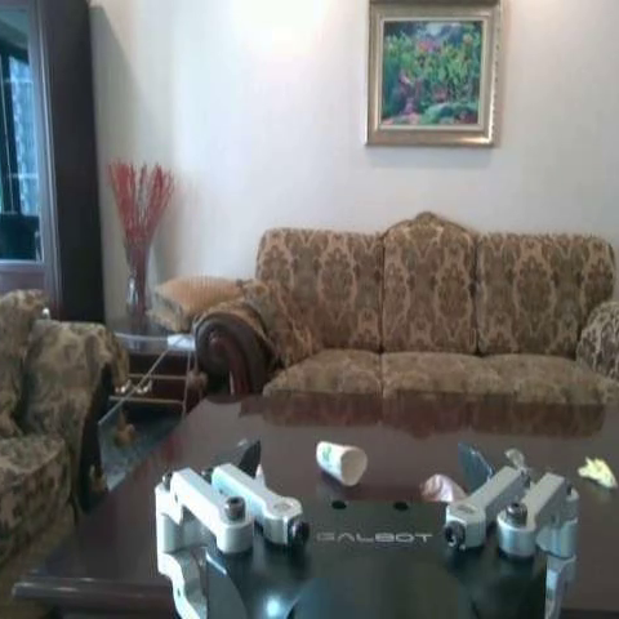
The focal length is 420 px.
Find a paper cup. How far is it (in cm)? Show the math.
Position in the image: (341, 459)
Opposite edges: (316, 460), (367, 469)
Span in pixels = sqrt((367 - 316)^2 + (469 - 460)^2) = 52 px
True span ≈ 12.3 cm
Distance = focal length * true span / span in pixels = 420 * 12.3 / 52 = 99.3 cm
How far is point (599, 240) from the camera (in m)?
2.32
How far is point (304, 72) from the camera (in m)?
2.67
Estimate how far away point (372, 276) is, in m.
2.43
